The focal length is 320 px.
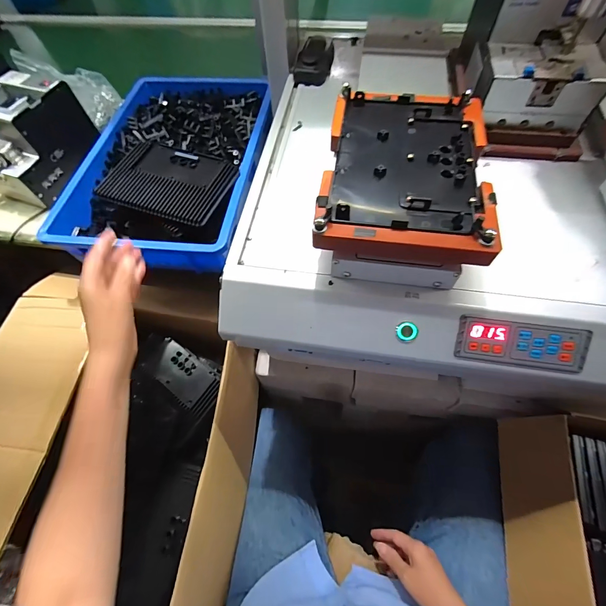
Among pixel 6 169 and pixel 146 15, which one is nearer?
pixel 6 169

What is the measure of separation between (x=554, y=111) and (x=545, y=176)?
0.232ft

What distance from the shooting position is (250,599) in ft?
1.54

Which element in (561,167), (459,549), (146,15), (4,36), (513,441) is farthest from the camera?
(146,15)

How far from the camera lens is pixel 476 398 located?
658mm

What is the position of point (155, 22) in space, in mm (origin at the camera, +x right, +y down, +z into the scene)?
(-637, -1205, 1397)

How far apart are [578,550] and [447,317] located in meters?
0.38

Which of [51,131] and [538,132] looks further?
[51,131]

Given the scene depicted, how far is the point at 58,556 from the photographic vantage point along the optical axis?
0.953ft

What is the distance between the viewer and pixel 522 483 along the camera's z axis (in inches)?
24.82

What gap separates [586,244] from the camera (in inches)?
13.82

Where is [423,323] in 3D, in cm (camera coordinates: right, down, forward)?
(12.1, 2.1, 32.7)

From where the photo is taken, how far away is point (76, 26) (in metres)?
1.15

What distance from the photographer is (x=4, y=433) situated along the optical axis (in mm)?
549

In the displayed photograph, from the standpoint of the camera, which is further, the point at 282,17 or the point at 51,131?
the point at 51,131

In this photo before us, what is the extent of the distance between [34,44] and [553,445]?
1.75 metres

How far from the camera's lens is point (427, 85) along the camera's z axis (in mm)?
439

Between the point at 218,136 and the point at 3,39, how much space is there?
98.7cm

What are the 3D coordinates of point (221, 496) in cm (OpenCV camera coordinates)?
(-12.1, 28.6, 48.1)

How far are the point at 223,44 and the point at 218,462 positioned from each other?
6.260 feet

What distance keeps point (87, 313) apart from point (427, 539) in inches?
23.54

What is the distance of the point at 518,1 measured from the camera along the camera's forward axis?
1.162 feet

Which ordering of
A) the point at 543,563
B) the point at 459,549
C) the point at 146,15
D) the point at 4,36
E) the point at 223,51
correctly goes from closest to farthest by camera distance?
the point at 543,563
the point at 459,549
the point at 4,36
the point at 146,15
the point at 223,51
